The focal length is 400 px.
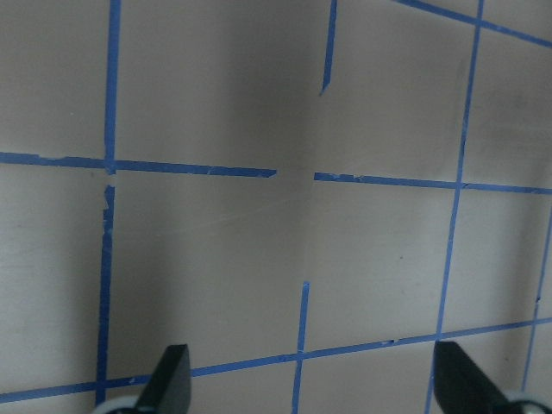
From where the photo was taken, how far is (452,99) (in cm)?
58.2

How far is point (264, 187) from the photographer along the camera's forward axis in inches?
18.95

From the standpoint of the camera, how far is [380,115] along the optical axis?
1.758 ft

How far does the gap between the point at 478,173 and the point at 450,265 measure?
0.149 meters

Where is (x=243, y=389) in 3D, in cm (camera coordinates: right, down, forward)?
(-4.4, 22.9, 50.6)

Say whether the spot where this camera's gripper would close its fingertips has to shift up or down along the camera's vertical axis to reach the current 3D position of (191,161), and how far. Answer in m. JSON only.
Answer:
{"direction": "up", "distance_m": 0.109}

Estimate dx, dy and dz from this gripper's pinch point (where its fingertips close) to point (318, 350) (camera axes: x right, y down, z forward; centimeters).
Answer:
(4.2, 13.6, 38.5)

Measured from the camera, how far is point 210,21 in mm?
431

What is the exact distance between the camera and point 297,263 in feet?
1.687

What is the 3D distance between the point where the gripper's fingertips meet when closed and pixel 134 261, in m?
0.319

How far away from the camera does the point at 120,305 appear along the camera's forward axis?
43.2cm

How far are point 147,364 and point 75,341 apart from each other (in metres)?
0.081

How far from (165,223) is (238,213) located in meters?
0.085

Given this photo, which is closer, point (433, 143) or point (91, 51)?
point (91, 51)

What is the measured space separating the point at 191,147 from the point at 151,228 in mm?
100

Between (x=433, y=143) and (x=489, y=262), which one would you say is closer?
(x=433, y=143)

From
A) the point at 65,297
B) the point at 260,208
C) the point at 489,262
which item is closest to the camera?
the point at 65,297

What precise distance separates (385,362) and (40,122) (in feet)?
1.782

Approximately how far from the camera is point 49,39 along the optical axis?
374mm

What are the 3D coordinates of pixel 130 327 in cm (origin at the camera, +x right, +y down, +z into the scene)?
(-16.2, 13.0, 43.9)

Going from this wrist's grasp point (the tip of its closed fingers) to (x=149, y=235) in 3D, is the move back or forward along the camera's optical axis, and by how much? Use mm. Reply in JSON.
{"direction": "forward", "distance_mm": 274}

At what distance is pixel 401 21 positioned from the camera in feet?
1.736

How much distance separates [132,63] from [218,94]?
93 mm

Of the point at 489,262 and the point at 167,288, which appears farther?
the point at 489,262

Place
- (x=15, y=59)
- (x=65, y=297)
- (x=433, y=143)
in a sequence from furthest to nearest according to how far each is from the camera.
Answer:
(x=433, y=143), (x=65, y=297), (x=15, y=59)

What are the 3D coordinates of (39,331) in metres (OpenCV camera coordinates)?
(-0.242, 0.124, 0.403)

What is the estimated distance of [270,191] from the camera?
485 mm
